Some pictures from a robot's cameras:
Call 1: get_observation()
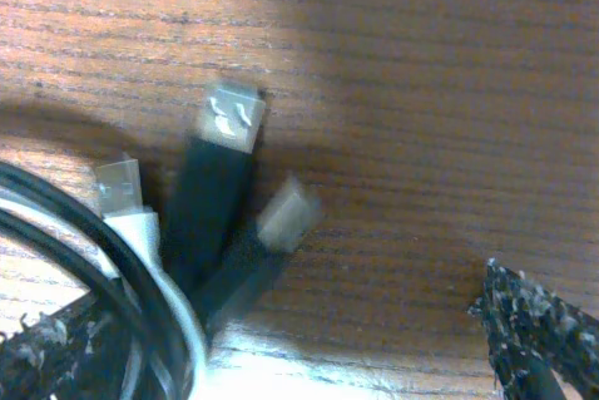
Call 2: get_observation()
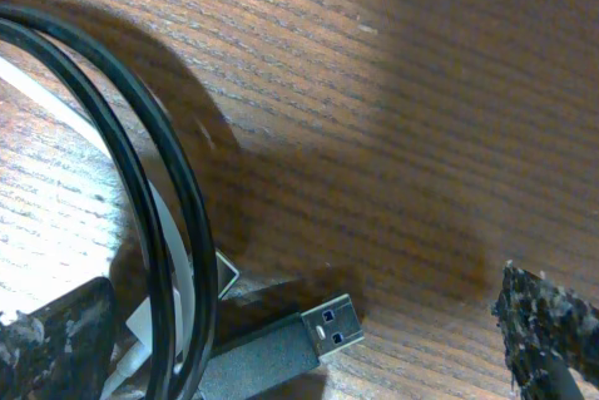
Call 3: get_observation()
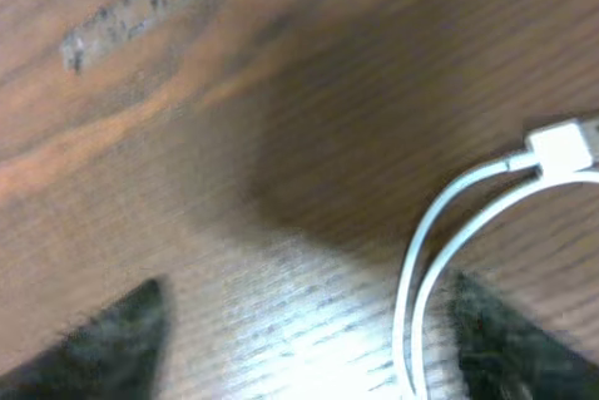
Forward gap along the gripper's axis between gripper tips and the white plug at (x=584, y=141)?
4.5 centimetres

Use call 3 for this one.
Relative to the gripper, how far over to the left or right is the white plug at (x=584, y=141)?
right by 8.7 centimetres

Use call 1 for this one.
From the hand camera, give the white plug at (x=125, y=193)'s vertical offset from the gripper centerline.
up by 2.7 centimetres

